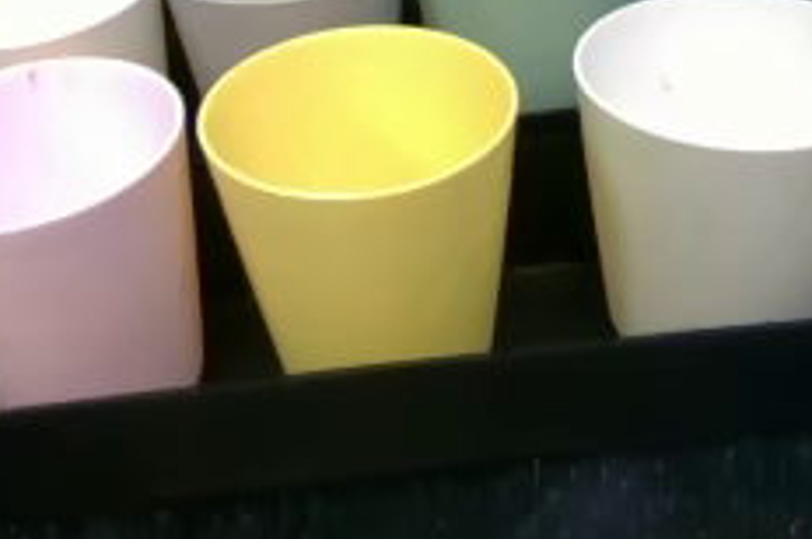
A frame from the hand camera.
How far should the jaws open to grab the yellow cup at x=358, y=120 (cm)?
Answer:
6.3 cm
